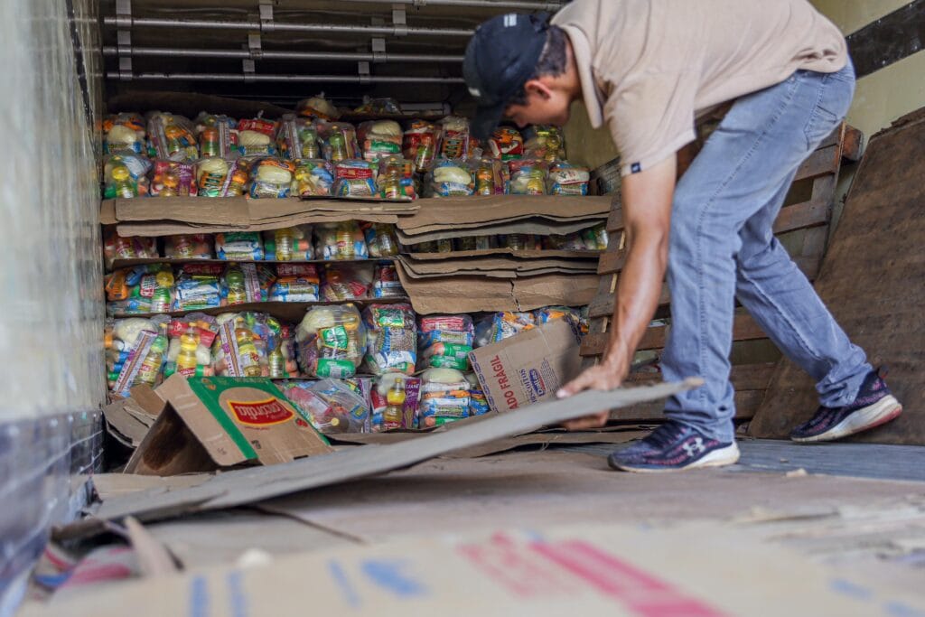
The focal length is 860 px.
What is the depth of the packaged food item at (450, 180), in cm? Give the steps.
Opposite edges: (425, 179), (474, 179)
Actual size ≈ 25.8 cm
Apparent size = 474 − 425 = 49 px
Depth = focal length × actual size / apparent size = 860 × 25.8 / 49 = 452.8 cm
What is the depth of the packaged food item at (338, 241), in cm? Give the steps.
Opposite edges: (314, 243), (366, 243)
Actual size ≈ 25.7 cm
Apparent size = 366 − 314 = 52 px
Depth = focal length × actual size / apparent size = 860 × 25.7 / 52 = 425.0 cm
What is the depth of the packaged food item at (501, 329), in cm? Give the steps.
Opposite edges: (474, 333), (534, 314)
Actual size ≈ 31.7 cm
Apparent size = √((534 − 474)² + (333 − 314)²) = 63 px
Depth = focal length × actual size / apparent size = 860 × 31.7 / 63 = 432.7 cm
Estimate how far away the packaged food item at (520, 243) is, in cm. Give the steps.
Opposite edges: (499, 242), (541, 242)
Actual size ≈ 22.4 cm
Apparent size = 541 − 499 = 42 px
Depth = focal length × actual size / apparent size = 860 × 22.4 / 42 = 458.7 cm
